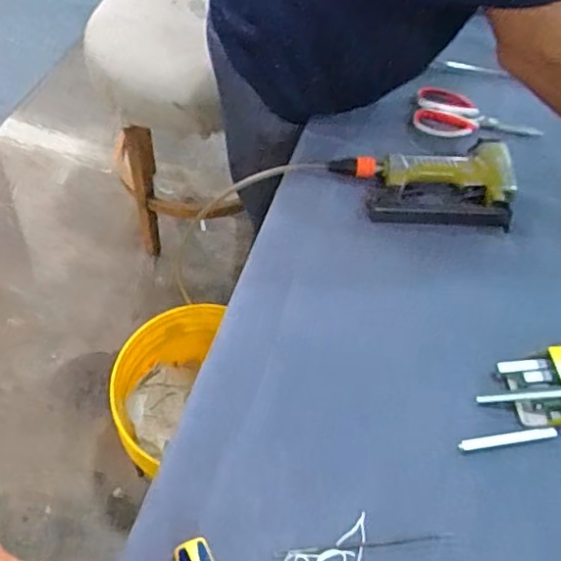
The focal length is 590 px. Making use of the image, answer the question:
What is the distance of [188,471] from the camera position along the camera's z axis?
557mm

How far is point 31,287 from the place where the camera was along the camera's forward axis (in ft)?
5.087

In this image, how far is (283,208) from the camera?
0.746 metres

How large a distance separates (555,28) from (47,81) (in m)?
1.812

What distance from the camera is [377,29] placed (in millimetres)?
732

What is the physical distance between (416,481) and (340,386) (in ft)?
0.397

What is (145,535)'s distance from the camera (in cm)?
52.4

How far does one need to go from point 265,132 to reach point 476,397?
0.503 m

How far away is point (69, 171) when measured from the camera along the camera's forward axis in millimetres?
1807

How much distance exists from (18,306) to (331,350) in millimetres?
1128

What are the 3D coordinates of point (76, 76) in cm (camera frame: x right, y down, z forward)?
(-68.0, -68.0, 195.8)

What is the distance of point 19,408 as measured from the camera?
4.386 feet

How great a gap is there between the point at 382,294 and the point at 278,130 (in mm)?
337

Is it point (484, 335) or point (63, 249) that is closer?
point (484, 335)

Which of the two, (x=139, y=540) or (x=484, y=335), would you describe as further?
(x=484, y=335)

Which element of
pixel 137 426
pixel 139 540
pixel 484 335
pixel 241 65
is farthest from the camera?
pixel 137 426

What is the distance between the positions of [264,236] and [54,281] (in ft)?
3.345

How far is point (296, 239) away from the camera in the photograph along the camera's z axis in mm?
729

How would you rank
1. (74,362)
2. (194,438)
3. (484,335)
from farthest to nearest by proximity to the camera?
1. (74,362)
2. (484,335)
3. (194,438)

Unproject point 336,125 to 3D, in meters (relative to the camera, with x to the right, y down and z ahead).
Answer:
(0.082, -0.227, 0.859)

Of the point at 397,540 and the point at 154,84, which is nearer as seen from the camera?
the point at 397,540

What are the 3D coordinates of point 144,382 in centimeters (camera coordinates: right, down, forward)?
(-27.0, 20.4, 117.3)

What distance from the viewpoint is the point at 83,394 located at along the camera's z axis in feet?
4.508
